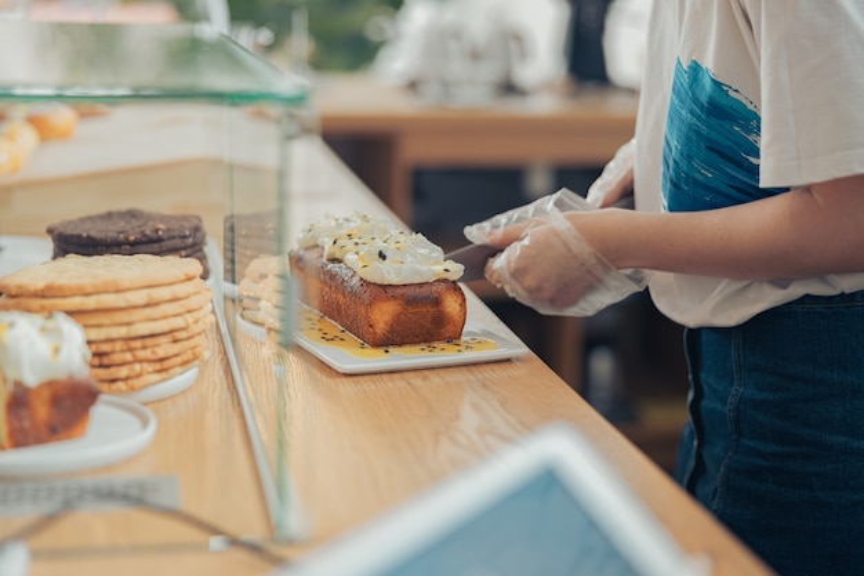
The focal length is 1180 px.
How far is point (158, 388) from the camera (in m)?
1.11
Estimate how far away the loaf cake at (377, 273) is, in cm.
133.1
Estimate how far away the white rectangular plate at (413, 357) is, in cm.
125.5
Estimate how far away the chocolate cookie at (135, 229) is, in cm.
129.1
